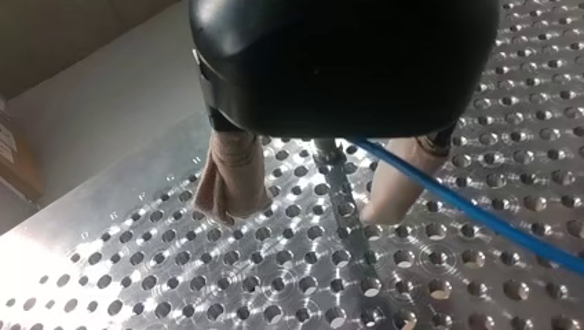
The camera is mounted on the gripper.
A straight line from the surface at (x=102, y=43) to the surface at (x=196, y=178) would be two thousand two hundred forty-six millimetres long.
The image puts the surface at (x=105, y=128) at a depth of one thousand six hundred twenty-six millimetres.
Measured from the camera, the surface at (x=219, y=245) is two hundred twenty millimetres away.
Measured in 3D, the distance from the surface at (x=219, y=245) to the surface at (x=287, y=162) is sixty-three millimetres.
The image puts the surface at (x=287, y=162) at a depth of two hundred forty-seven millimetres.
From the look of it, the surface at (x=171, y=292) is two hundred nine millimetres from the camera.
